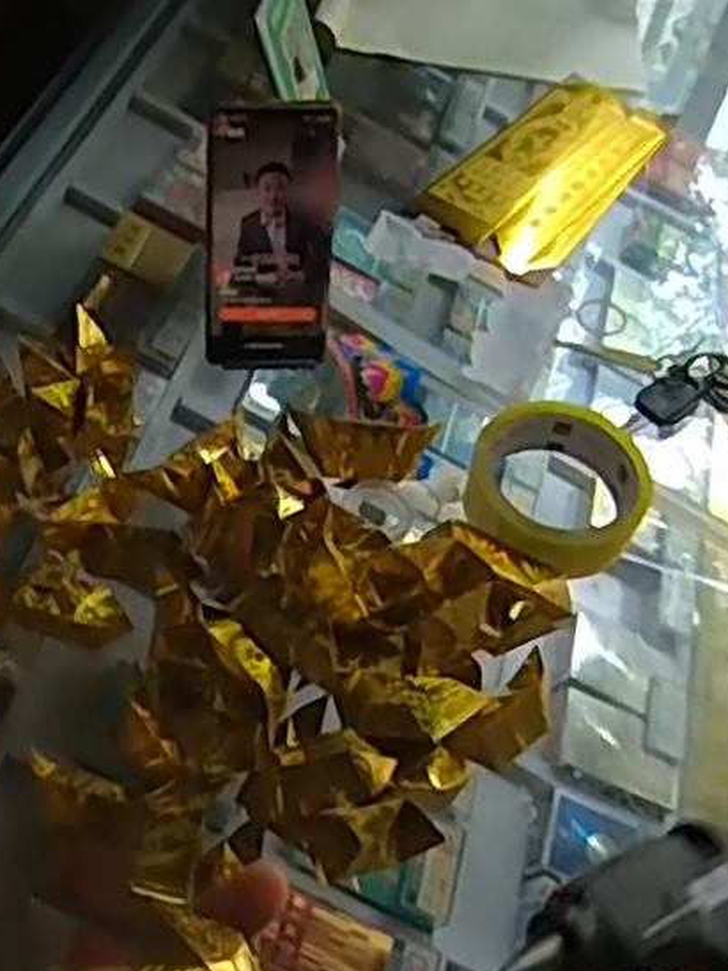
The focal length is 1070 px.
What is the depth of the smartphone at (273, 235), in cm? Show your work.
Edge pixels: (275, 102), (275, 368)
Real size across the view ≈ 15.9 cm
Size in pixels = 368 - 102 = 266 px
Distance from the camera = focal length × real size / size in pixels = 1070 × 15.9 / 266 = 64.0 cm
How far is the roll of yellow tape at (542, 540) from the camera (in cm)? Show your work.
Edge pixels: (476, 439), (639, 526)
Real size across the view ≈ 10.3 cm
Size in pixels = √((639 - 476)² + (526 - 439)²) = 185 px
Distance from the camera = focal length × real size / size in pixels = 1070 × 10.3 / 185 = 59.6 cm
